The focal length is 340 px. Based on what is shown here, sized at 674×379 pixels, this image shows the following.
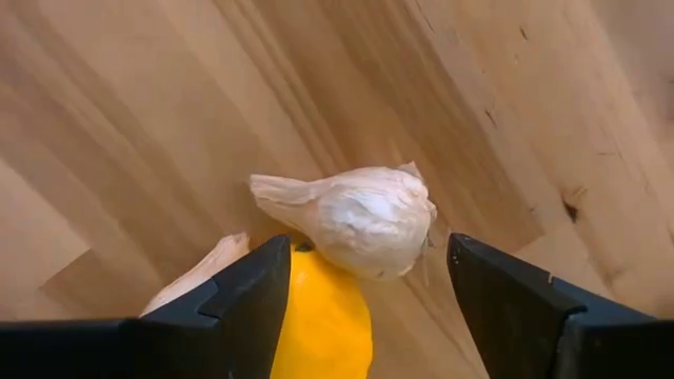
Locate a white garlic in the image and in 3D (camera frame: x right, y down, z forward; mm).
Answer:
[356, 219], at (4, 9, 109)

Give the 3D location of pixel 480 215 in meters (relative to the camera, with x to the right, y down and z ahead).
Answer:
(0.060, 0.011, 0.149)

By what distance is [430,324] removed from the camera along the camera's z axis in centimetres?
16.1

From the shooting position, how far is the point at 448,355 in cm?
16.6

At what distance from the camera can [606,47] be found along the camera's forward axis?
0.13 metres

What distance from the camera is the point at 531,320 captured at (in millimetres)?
67

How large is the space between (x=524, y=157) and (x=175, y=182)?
146 mm

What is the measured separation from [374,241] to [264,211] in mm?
50

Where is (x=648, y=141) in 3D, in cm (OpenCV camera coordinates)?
(12.9, -2.1, 14.3)

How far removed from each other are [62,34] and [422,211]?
0.476 ft

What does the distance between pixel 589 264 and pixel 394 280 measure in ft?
0.30

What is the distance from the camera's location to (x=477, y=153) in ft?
0.47

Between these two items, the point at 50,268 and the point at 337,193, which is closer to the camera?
the point at 337,193

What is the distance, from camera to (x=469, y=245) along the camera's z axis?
3.69 inches

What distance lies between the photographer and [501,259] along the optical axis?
0.08 meters

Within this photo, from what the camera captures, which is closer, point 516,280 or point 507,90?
point 516,280

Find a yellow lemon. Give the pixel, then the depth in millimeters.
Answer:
[320,315], 114 millimeters

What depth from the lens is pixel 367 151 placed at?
5.50 inches

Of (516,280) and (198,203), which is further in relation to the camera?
(198,203)
